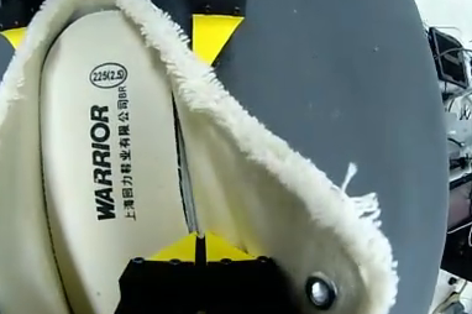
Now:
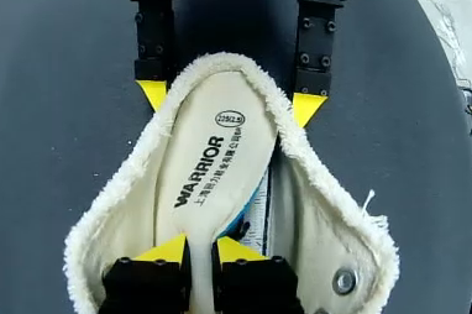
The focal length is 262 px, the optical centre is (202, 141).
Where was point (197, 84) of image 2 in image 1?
[59, 27]
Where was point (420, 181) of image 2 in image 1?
[380, 128]
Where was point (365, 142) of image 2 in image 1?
[303, 81]
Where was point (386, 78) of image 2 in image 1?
[329, 0]
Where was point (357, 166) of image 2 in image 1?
[294, 112]
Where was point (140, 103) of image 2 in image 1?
hidden
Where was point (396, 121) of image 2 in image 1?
[344, 53]
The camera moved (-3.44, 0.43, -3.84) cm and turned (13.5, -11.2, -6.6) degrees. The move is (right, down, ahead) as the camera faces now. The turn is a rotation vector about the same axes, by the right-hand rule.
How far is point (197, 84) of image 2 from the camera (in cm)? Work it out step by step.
Match in image 1: (59, 27)
Lens distortion: too large to triangulate
Estimated depth ≈ 14.6 cm
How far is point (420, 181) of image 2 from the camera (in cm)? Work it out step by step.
Match in image 1: (380, 128)
Lens distortion: too large to triangulate
Estimated depth ≈ 14.7 cm
